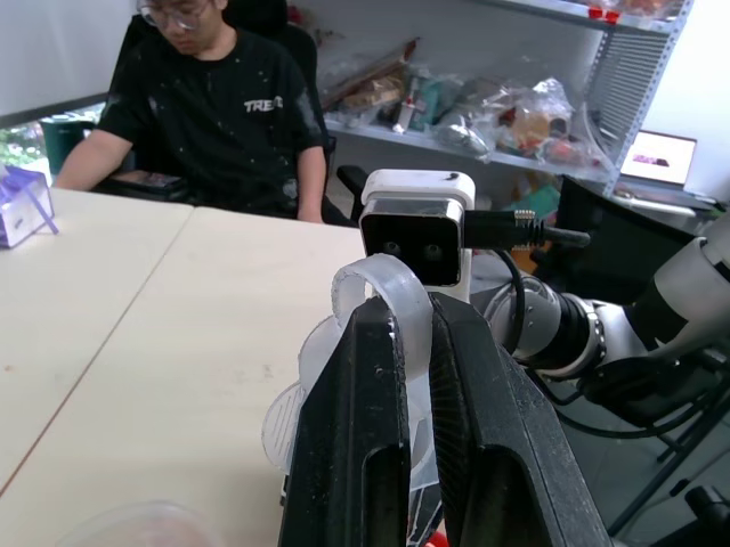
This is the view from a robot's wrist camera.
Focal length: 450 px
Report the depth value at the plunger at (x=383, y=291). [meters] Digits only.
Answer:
0.097
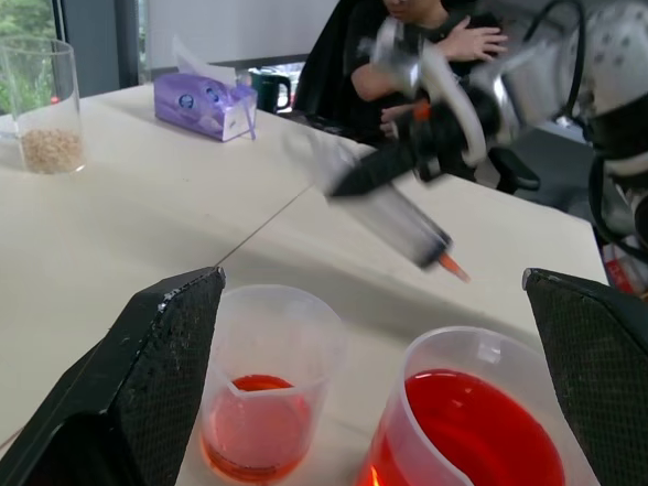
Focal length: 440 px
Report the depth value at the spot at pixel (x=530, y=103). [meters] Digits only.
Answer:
0.293
